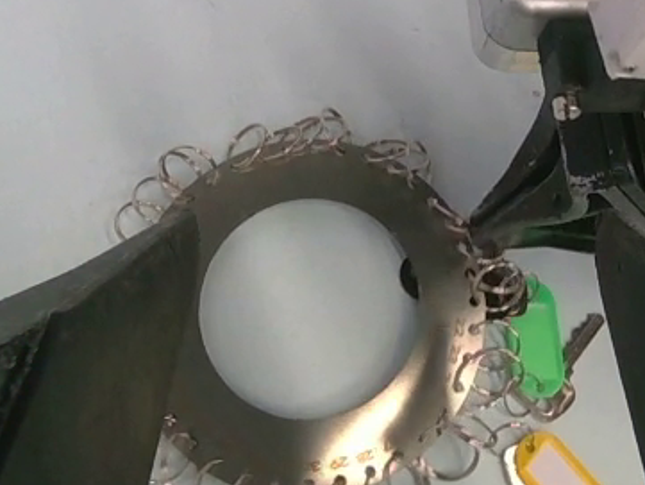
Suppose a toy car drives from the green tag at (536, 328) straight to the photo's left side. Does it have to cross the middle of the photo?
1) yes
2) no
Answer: 1)
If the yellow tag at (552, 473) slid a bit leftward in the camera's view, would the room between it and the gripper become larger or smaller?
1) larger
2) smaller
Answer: 2)
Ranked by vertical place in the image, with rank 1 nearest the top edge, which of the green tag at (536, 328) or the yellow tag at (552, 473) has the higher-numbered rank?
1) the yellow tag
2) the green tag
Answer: 1)
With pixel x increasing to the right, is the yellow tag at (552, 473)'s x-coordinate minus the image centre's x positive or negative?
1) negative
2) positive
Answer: 2)
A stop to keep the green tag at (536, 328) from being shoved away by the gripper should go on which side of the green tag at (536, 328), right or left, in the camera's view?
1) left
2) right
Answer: 2)
